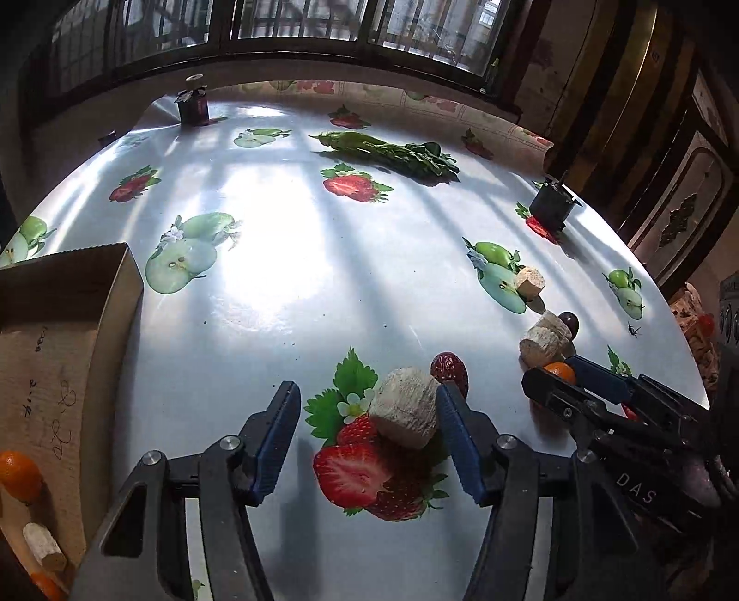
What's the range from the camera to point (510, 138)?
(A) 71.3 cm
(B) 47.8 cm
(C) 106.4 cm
B
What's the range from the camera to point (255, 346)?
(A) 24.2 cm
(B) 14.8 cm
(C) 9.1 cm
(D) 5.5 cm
B
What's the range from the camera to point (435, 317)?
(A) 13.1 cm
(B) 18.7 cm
B
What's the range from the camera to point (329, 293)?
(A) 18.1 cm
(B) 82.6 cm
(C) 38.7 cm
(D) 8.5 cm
A
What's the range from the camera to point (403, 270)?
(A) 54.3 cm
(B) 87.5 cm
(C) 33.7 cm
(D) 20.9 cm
D
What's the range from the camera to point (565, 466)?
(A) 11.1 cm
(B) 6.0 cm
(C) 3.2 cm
B
